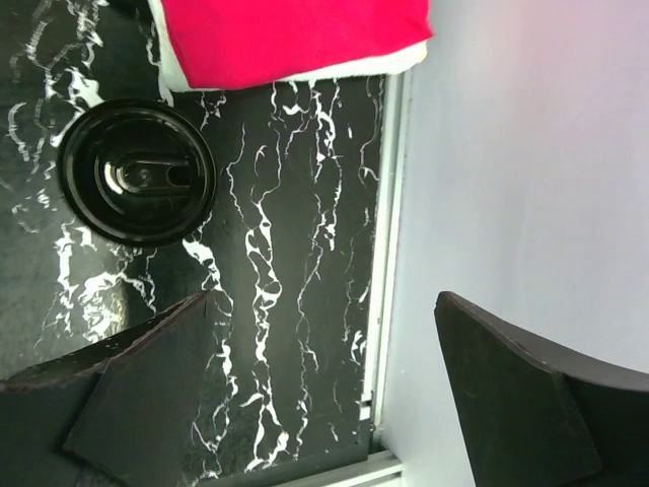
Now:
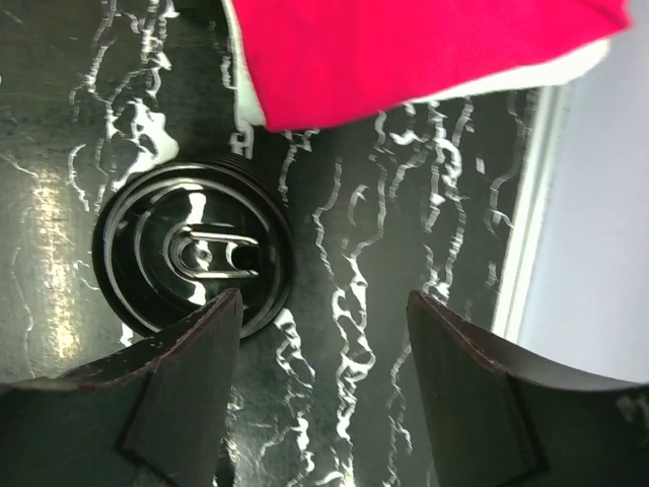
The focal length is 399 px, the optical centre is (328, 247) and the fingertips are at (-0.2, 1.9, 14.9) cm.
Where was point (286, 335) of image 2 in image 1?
[208, 270]
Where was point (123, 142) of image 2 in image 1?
[60, 102]
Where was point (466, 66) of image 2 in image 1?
[331, 52]
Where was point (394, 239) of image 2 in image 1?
[290, 189]
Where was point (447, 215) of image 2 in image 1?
[329, 170]
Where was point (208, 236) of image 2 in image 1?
[148, 162]
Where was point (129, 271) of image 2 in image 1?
[86, 186]
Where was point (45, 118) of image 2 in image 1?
out of view
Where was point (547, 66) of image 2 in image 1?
[385, 58]
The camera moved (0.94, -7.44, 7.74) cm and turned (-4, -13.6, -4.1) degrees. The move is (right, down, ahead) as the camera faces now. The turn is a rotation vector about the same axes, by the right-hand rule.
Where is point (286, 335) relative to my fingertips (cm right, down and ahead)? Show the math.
Match in image 1: (208, 270)
Lens distortion: small
Without the rotation = (208, 270) rotated by (4, 13.6, 4.1) degrees = (306, 237)
Shift in y = 237 - 335 = -98 px
Pixels from centre = 237 - 247 = -10 px
Depth = (focal length · move down - pixels from centre · move ahead) / shift = (399 · (-7.44) - (-10) · 7.74) / (-98) = (-2968.56 - (-77.4)) / (-98) = -2891.16 / (-98) = 29.5 cm
Right of the camera = (x - centre x) · depth / focal length = (286 - 328) · 29.5 / 399 = -3.1 cm
Down from the camera = (y - centre y) · depth / focal length = (335 - 247) · 29.5 / 399 = 6.5 cm
Offset = (right, down, depth) - fingertips = (-3.1, 6.5, 29.5) - (-0.2, 1.9, 14.9) = (-2.9, 4.6, 14.6) cm
Would the fingertips close on that exact spot? no
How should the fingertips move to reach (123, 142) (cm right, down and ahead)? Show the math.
Match in image 1: (60, 102)
Lens distortion: small
Without the rotation = (60, 102) rotated by (4, 13.6, 4.1) degrees = (186, 74)
Shift in y = 74 - 142 = -68 px
Pixels from centre = 74 - 247 = -173 px
Depth = (focal length · move down - pixels from centre · move ahead) / shift = (399 · (-7.44) - (-173) · 7.74) / (-68) = (-2968.56 - (-1339.02)) / (-68) = -1629.54 / (-68) = 24.0 cm
Right of the camera ≈ -12.5 cm
Down from the camera ≈ -6.4 cm
Offset = (right, down, depth) - fingertips = (-12.5, -6.4, 24.0) - (-0.2, 1.9, 14.9) = (-12.3, -8.3, 9.1) cm
Would the fingertips close on that exact spot? no
